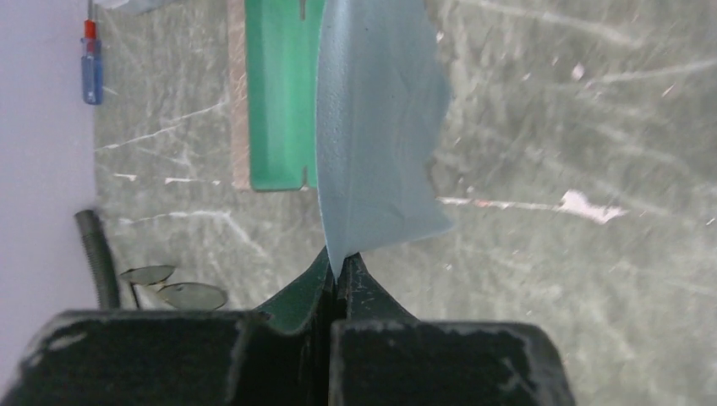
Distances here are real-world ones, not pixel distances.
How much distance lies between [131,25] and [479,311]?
50.1 centimetres

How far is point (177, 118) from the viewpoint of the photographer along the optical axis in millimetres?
409

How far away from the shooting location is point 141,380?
30 mm

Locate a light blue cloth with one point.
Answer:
[376, 127]

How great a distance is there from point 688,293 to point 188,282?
427 mm

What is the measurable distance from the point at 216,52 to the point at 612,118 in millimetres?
352

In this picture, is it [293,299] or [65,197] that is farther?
[65,197]

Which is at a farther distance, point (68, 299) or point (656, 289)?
point (68, 299)

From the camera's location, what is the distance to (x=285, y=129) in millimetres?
295

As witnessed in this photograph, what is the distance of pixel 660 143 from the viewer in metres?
0.20

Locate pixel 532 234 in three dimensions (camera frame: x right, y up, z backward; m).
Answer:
(0.115, -0.019, -0.240)

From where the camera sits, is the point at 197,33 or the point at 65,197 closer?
the point at 197,33

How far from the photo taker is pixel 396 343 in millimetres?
32

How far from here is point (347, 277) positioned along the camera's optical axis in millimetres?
102

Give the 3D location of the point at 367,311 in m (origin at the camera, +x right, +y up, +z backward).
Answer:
(0.002, -0.023, -0.079)

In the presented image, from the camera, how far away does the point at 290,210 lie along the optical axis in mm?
338

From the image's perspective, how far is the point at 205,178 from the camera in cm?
39.3

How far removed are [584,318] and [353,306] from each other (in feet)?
0.69
